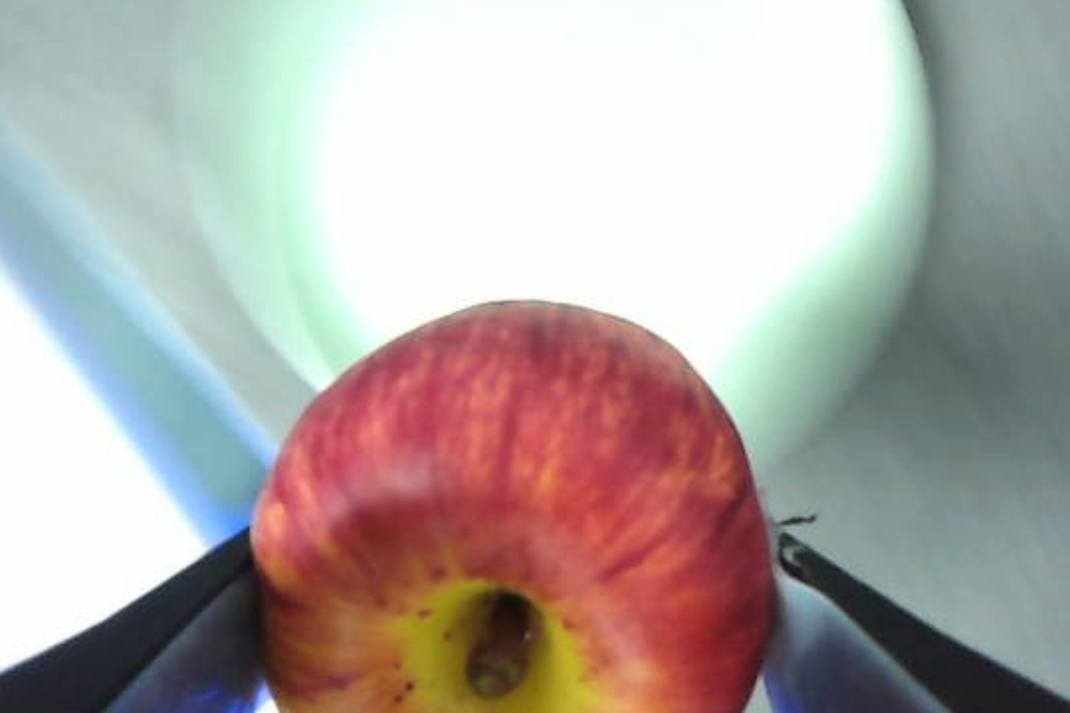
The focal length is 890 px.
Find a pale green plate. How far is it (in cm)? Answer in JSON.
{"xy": [565, 159], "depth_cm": 27.1}
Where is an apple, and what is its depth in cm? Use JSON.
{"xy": [516, 565], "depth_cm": 9.9}
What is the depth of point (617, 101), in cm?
26.6
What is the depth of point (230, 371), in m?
0.31
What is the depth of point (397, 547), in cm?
10.0
